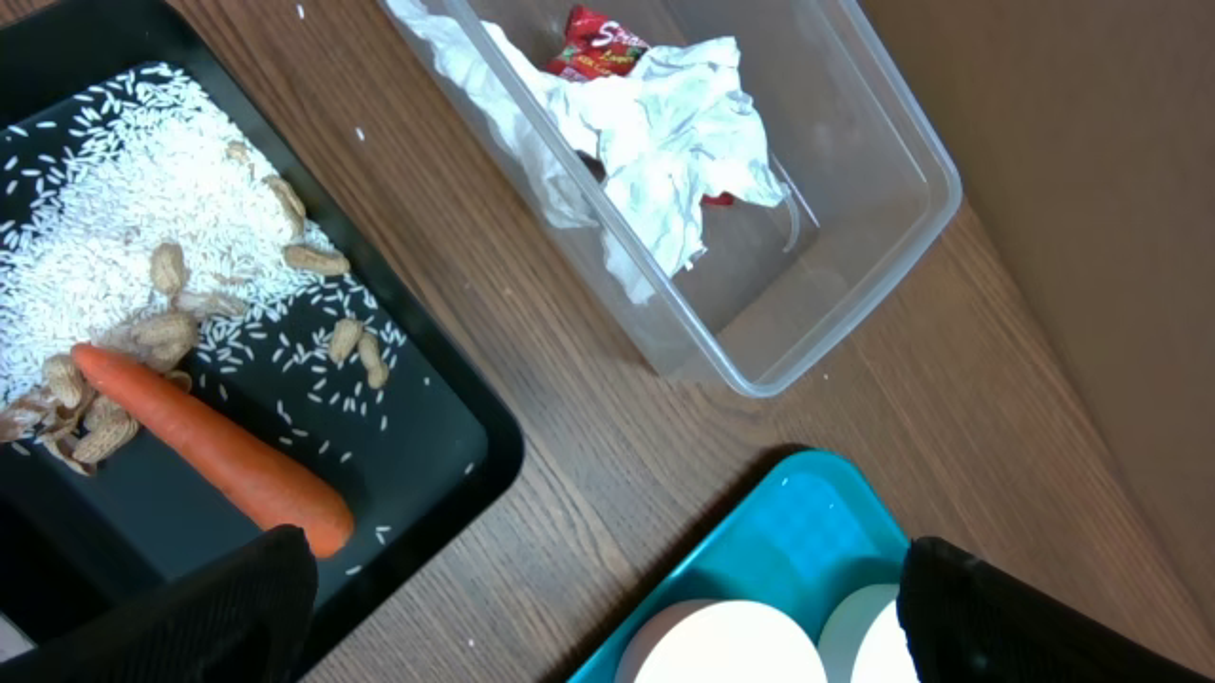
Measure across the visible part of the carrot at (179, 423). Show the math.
True size ≈ 13.8 cm
Opposite edges: (75, 347), (344, 542)
Apparent size = sqrt((344 - 75)^2 + (542 - 347)^2) = 332 px
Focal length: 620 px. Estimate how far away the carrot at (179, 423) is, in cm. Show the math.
Depth = focal length * true size / apparent size = 620 * 13.8 / 332 = 25.8 cm
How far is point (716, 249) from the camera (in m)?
0.39
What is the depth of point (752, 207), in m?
0.40
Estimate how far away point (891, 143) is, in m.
0.34
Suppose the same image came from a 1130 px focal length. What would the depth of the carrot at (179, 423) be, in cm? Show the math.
Depth = focal length * true size / apparent size = 1130 * 13.8 / 332 = 47.0 cm
